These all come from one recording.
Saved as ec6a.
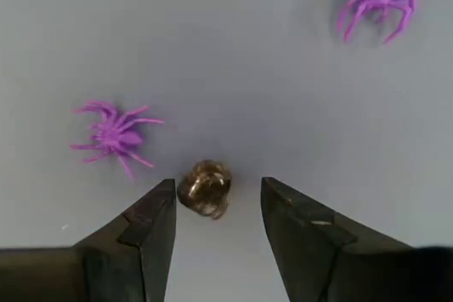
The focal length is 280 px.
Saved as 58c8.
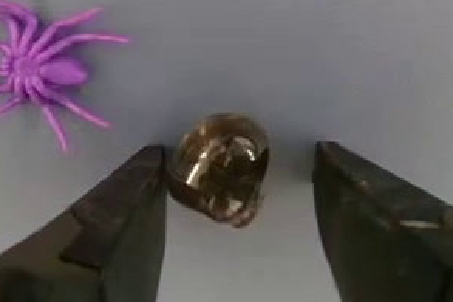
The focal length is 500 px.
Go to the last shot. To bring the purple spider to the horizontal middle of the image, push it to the right.
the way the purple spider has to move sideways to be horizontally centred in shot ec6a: right.
